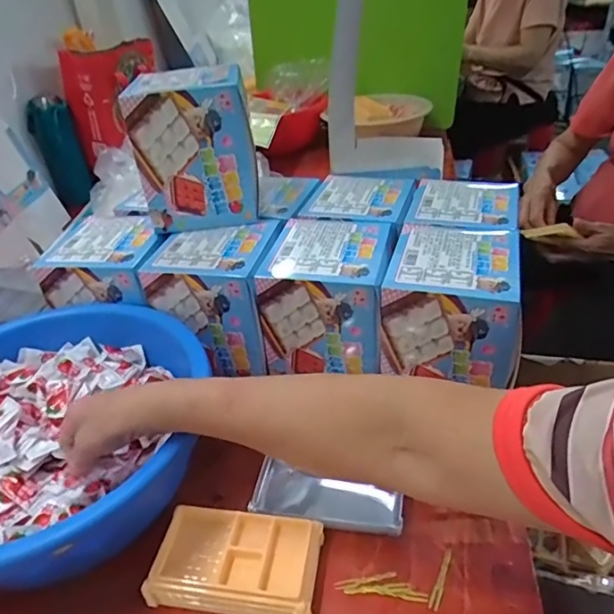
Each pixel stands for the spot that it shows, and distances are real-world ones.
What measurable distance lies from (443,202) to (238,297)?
0.966 ft

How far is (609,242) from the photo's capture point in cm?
85.6

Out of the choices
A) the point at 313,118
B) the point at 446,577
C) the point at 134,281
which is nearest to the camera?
the point at 446,577

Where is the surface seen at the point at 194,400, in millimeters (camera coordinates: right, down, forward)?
(-84, 70, 385)

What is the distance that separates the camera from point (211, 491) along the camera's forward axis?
0.528 metres

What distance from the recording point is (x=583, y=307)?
1073mm

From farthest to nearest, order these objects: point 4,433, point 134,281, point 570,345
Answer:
point 570,345 > point 134,281 > point 4,433

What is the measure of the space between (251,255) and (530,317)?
75.5cm

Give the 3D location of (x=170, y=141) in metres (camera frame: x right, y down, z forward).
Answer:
(-0.155, -0.188, 0.587)

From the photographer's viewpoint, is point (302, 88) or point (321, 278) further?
point (302, 88)

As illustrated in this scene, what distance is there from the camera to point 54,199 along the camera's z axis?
107.9 cm

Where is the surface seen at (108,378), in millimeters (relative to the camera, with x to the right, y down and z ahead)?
(-219, 79, 568)

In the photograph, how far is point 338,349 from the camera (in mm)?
578

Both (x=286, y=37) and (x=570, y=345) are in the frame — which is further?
(x=286, y=37)

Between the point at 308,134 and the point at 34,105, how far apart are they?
0.634 meters

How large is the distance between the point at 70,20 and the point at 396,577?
1428mm

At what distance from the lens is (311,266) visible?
553mm

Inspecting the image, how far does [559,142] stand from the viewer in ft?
3.448

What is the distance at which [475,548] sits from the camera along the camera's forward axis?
45.1 centimetres

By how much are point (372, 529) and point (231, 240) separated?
35.5 cm

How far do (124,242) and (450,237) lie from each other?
15.46 inches

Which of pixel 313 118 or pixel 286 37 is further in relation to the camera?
pixel 286 37

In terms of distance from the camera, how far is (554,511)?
0.268 m
